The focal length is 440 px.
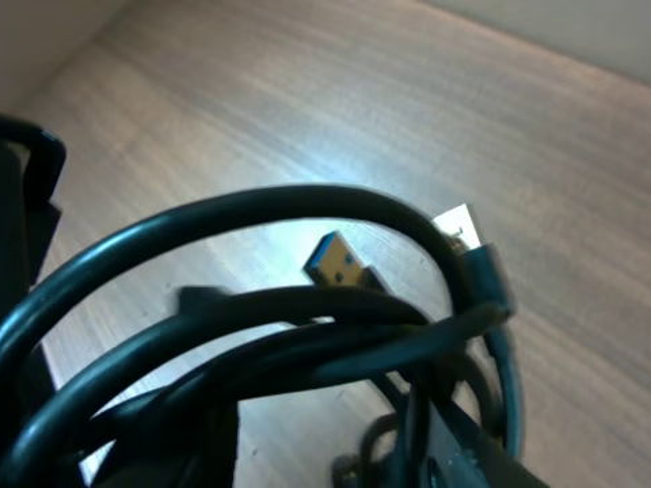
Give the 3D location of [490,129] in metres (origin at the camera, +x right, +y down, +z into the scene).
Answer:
(0.159, -0.111, 0.421)

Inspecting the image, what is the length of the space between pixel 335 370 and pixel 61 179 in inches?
24.83

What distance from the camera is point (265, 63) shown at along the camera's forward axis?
21.88 inches

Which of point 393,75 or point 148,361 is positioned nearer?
point 148,361

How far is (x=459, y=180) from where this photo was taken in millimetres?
409

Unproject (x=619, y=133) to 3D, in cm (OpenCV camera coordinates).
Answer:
(25.8, -9.7, 38.1)

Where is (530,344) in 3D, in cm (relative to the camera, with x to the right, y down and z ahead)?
(15.8, 7.8, 33.5)

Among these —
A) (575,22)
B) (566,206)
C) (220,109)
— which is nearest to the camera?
(566,206)

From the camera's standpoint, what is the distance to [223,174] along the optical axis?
0.501 metres

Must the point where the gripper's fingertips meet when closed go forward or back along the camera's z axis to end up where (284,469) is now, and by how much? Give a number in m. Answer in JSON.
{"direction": "forward", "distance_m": 0.258}

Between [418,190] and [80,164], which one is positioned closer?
[418,190]

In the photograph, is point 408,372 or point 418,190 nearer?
point 408,372

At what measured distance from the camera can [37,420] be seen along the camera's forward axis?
61 millimetres

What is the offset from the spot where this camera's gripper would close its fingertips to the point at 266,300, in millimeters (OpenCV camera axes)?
(-10, -25, -23)

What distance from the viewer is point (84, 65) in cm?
68.0

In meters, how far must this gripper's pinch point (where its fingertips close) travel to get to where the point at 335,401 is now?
0.284

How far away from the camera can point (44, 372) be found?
0.069 meters

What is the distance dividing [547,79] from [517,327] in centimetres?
24.9

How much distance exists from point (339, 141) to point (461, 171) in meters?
0.133

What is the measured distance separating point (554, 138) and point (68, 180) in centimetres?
57.8

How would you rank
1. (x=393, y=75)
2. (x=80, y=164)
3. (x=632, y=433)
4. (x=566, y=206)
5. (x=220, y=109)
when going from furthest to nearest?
1. (x=80, y=164)
2. (x=220, y=109)
3. (x=393, y=75)
4. (x=566, y=206)
5. (x=632, y=433)

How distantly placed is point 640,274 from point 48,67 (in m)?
0.822

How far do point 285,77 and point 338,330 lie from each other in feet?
1.668

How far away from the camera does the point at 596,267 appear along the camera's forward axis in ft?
1.126

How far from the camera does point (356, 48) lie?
519 mm

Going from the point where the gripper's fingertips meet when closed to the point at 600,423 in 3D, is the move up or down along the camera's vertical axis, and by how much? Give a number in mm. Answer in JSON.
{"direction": "down", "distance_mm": 90}

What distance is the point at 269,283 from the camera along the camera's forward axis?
42.6 cm
